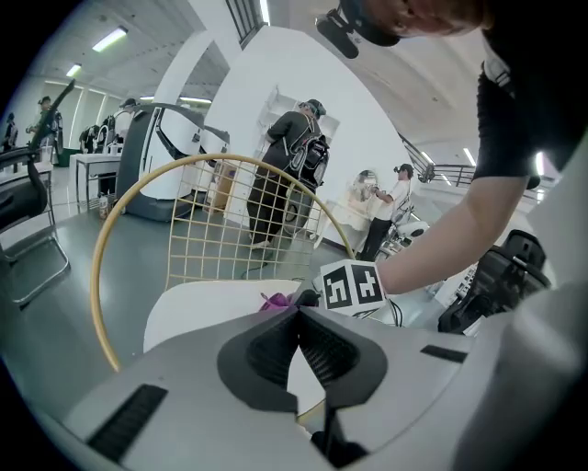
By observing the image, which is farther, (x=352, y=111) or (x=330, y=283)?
(x=352, y=111)

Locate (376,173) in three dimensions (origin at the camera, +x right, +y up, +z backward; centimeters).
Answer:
(140.2, 112.4, -214.3)

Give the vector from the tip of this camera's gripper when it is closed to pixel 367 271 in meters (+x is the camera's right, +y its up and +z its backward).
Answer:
(0.090, 0.005, -0.067)

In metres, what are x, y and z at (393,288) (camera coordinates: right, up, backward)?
(0.165, -0.088, -0.202)

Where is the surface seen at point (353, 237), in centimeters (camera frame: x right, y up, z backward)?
(107.8, -1.9, -255.3)

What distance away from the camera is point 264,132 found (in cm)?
177.5

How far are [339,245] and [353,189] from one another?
3.532 ft

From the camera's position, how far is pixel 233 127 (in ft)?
5.629

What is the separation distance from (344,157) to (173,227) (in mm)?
2457

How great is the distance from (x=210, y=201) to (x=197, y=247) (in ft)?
2.503

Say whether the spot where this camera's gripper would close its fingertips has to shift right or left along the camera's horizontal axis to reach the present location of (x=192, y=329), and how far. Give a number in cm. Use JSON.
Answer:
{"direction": "left", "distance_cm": 17.7}

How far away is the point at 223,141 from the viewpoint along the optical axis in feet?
4.948

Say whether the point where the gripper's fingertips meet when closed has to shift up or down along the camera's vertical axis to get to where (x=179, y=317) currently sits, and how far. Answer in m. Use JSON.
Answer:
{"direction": "down", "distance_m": 0.081}

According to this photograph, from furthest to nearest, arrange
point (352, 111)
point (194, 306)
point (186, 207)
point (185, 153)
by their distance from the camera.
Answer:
1. point (352, 111)
2. point (186, 207)
3. point (185, 153)
4. point (194, 306)

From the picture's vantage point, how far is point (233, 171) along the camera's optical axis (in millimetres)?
1590

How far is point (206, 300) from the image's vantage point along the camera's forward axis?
23.5cm

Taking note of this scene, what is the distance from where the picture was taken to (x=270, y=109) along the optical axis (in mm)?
1619

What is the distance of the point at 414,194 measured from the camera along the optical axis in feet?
12.863

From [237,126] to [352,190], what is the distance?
7.004 feet

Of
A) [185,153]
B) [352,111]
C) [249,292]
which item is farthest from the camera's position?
[352,111]

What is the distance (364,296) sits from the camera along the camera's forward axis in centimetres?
15.1

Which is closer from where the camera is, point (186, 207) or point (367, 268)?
point (367, 268)

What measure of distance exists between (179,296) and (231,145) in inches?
92.77

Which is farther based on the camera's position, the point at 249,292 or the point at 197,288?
the point at 249,292

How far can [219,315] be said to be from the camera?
22.4 cm

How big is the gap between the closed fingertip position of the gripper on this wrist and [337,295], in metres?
0.078

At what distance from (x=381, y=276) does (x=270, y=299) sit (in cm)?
22.6
